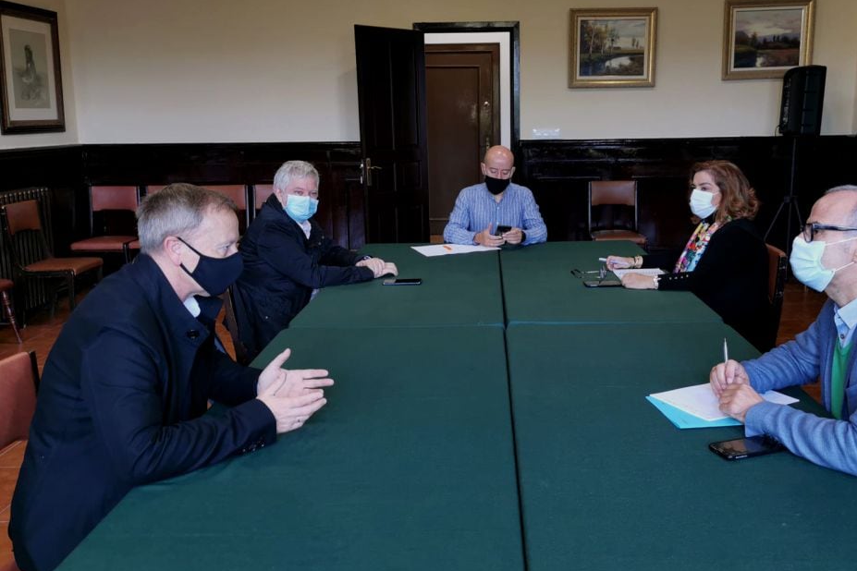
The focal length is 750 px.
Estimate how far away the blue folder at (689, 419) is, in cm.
178.8
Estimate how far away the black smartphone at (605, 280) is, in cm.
329.7
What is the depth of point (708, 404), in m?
1.917
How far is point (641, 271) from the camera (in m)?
3.549
